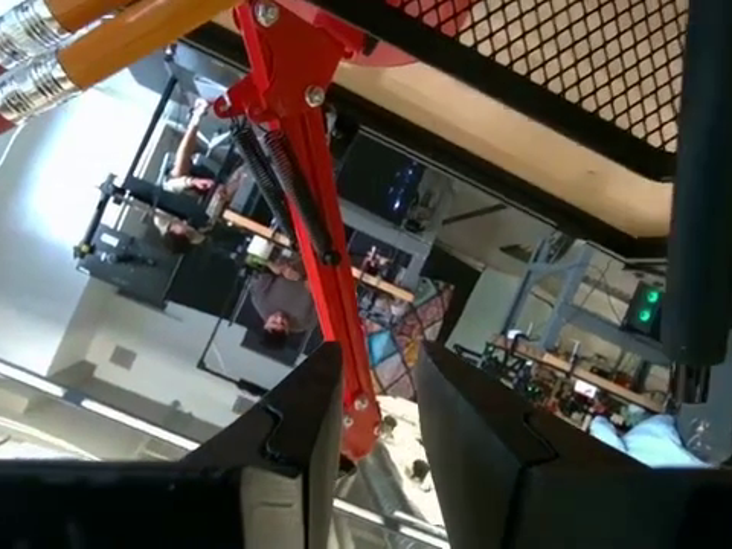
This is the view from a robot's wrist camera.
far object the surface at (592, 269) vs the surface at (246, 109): The surface at (592, 269)
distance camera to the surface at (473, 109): 0.32 m
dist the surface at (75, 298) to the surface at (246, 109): 4.41 m
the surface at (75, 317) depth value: 3.87 m
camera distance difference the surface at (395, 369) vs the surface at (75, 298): 0.98 m
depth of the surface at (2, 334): 3.85 m
